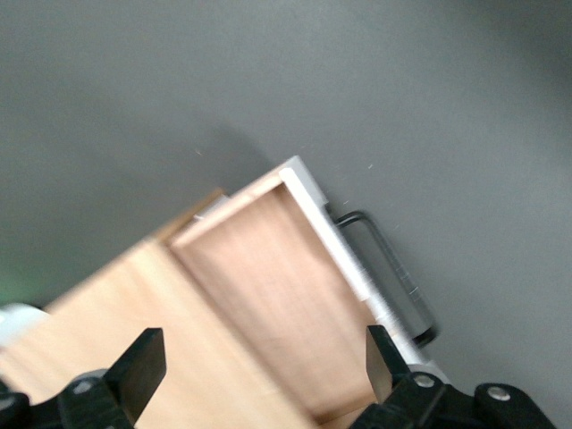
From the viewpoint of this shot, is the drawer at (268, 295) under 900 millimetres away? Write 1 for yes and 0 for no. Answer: 1
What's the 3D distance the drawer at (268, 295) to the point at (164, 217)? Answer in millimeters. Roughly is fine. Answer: Approximately 233 millimetres.
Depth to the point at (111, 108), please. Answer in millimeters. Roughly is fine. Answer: Close to 489 millimetres.
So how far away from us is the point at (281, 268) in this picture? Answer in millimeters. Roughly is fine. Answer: Roughly 389 millimetres from the viewpoint.
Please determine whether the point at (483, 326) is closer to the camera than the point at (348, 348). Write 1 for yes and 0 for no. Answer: 0
